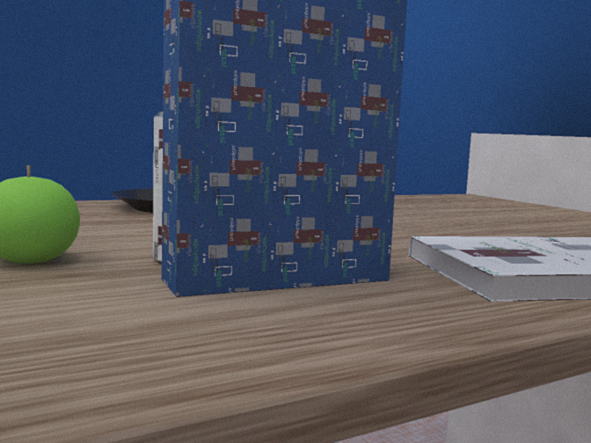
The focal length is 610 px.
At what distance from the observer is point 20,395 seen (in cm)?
27.8

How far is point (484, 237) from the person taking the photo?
63.2cm

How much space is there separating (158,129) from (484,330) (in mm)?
313

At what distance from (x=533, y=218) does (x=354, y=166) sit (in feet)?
1.981

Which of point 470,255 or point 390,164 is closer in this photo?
point 390,164

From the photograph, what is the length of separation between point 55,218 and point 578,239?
523 millimetres

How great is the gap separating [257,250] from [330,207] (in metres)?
0.068

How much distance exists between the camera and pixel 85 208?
87.6cm

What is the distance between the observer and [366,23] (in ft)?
1.539

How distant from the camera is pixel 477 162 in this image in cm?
135.3

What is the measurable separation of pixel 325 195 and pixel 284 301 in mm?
92

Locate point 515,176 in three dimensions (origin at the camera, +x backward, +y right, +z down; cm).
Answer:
(-125.9, 46.5, -9.6)

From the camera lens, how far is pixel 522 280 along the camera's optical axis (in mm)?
464

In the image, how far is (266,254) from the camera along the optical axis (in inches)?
18.33

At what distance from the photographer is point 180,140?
427 millimetres

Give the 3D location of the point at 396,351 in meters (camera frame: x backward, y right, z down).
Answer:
(-0.347, 0.058, 0.075)

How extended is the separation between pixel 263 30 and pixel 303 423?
0.915ft

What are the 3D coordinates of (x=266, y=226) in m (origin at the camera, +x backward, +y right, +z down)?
(-0.462, -0.022, 0.004)

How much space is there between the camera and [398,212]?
0.985 meters
